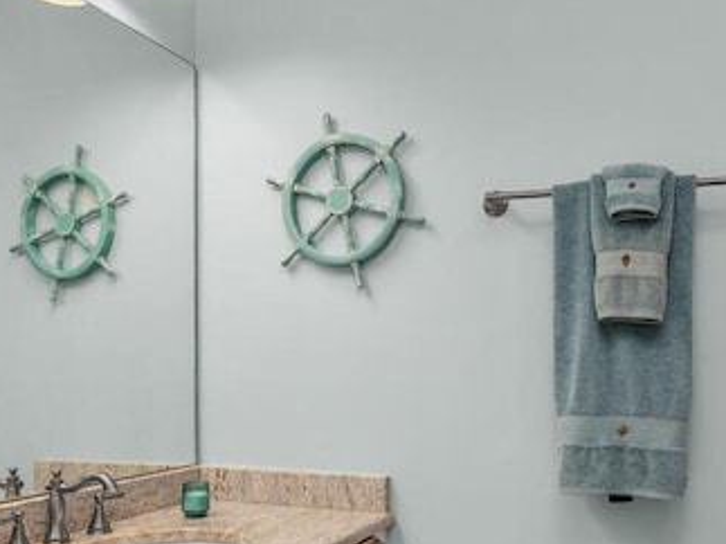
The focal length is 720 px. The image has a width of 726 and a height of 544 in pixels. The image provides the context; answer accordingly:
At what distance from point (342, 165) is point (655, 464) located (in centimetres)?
109

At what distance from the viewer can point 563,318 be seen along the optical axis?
63.8 inches

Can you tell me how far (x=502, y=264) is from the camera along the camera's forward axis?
177 centimetres

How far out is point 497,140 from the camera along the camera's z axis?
5.97 ft

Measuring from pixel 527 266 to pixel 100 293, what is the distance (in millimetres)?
1078

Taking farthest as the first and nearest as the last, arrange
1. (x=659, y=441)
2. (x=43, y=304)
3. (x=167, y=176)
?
1. (x=167, y=176)
2. (x=43, y=304)
3. (x=659, y=441)

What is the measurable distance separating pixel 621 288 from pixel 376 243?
0.64m

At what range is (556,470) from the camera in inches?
64.6

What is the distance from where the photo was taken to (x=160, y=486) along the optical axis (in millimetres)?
1937

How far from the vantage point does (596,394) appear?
155 centimetres

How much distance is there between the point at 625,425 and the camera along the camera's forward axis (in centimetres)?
151

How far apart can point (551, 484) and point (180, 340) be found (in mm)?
1098

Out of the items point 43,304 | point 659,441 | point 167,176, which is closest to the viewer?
point 659,441

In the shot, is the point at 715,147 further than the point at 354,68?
No

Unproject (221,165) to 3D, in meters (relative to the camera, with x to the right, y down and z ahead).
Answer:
(-0.39, -0.29, 2.17)

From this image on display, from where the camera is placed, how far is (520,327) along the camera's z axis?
5.69 feet

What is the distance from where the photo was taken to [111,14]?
2.01 m

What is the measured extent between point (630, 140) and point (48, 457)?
1.53m

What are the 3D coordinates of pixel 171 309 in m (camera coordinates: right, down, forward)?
(-0.52, 0.11, 2.08)

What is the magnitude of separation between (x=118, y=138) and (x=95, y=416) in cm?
71

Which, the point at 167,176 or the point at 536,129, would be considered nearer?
the point at 536,129

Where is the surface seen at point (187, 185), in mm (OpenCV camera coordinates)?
(-484, -230, 2159)
